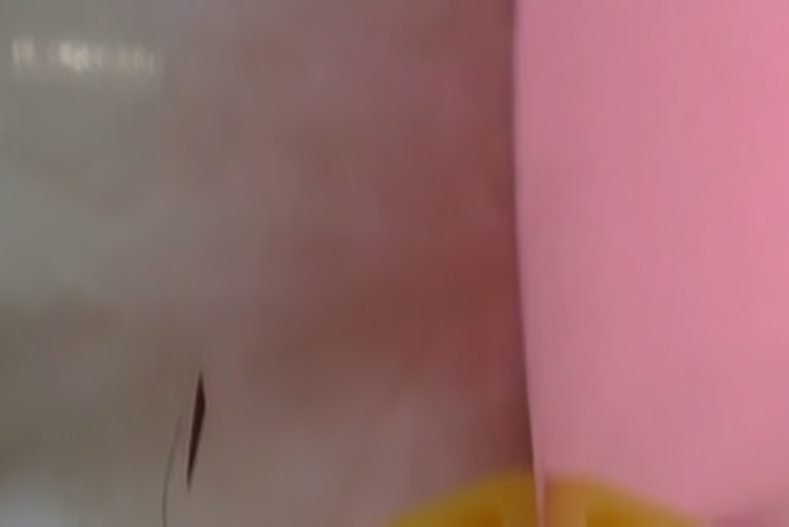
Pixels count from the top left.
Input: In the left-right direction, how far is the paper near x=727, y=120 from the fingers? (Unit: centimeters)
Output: Right: 3.0 centimeters.
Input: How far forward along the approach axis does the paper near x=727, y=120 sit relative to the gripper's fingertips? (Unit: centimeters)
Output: 7.8 centimeters.
